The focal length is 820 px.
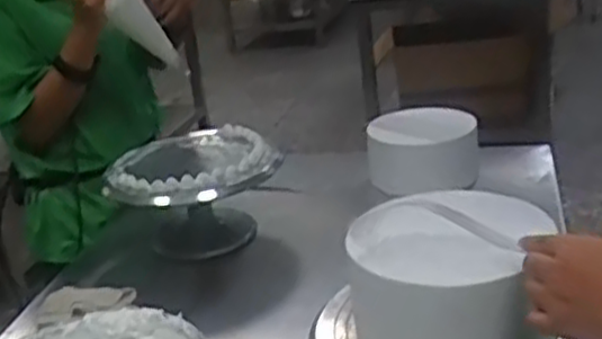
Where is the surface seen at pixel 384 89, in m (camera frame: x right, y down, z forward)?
(0.265, -0.254, 2.605)

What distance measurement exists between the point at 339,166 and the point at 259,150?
0.878 feet

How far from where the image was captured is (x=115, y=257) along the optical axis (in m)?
1.349

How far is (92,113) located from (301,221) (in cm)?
41.3

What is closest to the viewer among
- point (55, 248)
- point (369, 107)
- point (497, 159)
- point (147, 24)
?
point (147, 24)

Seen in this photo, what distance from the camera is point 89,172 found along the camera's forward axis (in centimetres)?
133.8

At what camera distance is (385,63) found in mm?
2676

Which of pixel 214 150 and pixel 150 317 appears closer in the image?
pixel 150 317

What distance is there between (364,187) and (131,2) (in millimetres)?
510

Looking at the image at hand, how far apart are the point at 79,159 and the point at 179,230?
205mm

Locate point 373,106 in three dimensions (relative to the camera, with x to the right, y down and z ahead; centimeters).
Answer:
(22.9, -20.1, 260.8)

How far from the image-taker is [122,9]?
1.192 m

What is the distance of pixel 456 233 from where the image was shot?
26.53 inches

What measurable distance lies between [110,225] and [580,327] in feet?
3.002

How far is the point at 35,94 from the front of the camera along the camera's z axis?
1.258 metres

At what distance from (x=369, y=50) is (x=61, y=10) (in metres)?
1.391

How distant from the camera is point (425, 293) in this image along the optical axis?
72.1 cm

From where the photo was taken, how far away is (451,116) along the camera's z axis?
140.2 centimetres

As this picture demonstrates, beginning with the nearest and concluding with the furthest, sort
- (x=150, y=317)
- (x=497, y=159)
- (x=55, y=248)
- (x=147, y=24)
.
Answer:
1. (x=150, y=317)
2. (x=147, y=24)
3. (x=55, y=248)
4. (x=497, y=159)

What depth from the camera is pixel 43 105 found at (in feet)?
4.186

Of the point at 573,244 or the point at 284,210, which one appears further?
the point at 284,210

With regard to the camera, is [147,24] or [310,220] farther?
[310,220]

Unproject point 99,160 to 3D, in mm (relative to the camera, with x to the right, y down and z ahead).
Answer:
(-323, -14, 1309)
